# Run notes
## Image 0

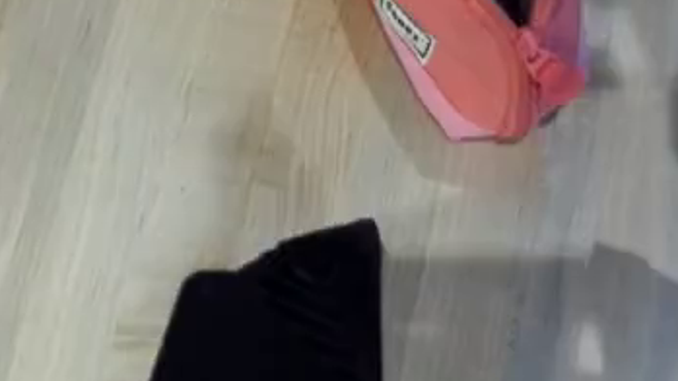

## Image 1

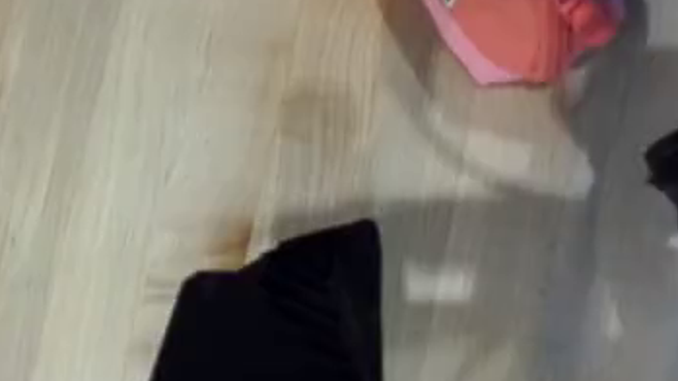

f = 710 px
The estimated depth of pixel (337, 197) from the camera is 335 mm.
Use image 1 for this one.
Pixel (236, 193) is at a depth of 343 mm.
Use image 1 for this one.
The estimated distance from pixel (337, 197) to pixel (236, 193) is 49 mm.
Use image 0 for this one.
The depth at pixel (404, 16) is 313 mm.
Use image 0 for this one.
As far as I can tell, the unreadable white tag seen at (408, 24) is 314 mm from the camera.
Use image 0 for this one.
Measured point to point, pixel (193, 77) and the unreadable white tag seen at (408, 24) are 117 mm apart.
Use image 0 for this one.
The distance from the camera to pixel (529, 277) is 328 mm.
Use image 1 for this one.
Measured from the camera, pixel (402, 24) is 340 mm away.
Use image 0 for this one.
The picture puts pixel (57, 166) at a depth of 362 mm.
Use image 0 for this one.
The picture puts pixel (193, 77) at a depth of 363 mm.
